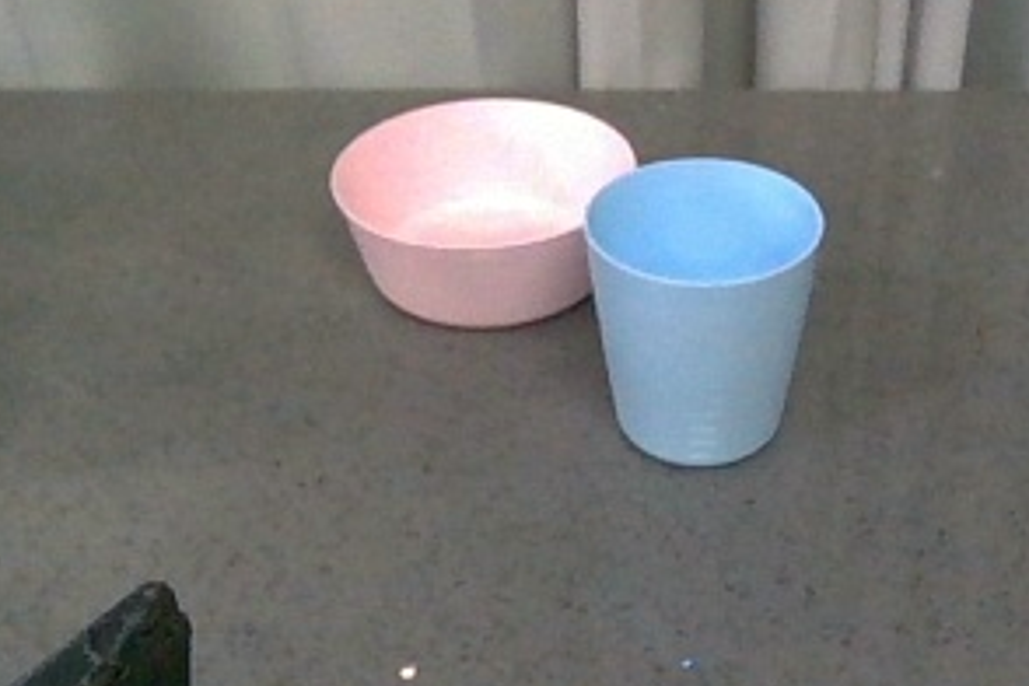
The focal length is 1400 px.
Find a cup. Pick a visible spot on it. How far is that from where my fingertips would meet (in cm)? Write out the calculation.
Where the fingertips would meet: at (754, 616), depth ≈ 10.0 cm
Cup: at (701, 243), depth ≈ 48.5 cm
Ahead = object depth - fingertip depth = 48.5 - 10.0 = 38.5 cm
Right of the fingertips ≈ 1.2 cm
Down from the fingertips ≈ -4.3 cm
Distance = √(ahead² + right² + down²) = √(38.5² + 1.2² + (-4.3)²) = 38.8 cm
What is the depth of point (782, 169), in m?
0.65
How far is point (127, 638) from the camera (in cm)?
9.0
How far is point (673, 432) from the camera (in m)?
0.46
